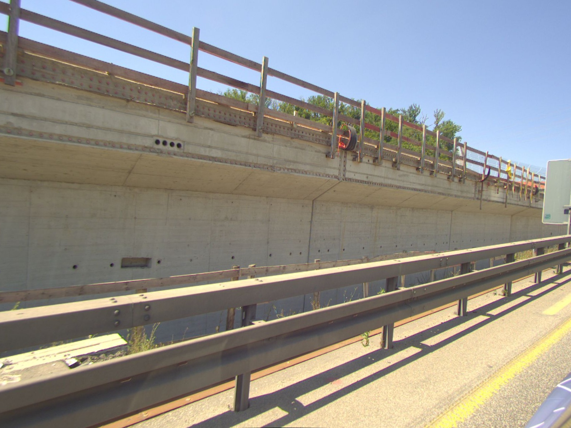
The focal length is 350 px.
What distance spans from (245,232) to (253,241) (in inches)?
13.2

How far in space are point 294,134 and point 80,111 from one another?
4573mm

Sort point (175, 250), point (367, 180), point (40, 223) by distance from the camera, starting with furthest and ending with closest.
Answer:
1. point (367, 180)
2. point (175, 250)
3. point (40, 223)

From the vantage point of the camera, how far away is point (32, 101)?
16.8 ft

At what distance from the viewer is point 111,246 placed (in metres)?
6.90

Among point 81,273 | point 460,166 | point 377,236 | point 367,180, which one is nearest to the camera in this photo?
point 81,273

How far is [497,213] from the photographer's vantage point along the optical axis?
21.7 m

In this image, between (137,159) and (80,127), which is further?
(137,159)

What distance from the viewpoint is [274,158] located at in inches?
323

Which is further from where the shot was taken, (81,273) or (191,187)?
(191,187)

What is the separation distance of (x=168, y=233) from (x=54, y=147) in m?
2.82

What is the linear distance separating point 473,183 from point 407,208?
432 centimetres

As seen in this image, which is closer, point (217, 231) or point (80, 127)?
point (80, 127)

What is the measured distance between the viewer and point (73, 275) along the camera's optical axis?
21.3ft

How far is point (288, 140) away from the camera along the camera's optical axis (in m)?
8.45

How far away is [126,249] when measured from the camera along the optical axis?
7.09 meters

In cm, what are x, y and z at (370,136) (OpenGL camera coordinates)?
(250, 221, -1041)

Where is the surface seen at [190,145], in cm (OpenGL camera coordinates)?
(-182, 128, -680)

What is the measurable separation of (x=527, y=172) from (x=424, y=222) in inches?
419

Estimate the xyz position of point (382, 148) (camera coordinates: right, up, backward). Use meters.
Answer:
(2.95, 1.90, -10.77)

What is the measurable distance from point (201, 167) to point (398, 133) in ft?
23.2

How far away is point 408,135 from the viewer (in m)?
11.9

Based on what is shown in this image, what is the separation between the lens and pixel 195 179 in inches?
300
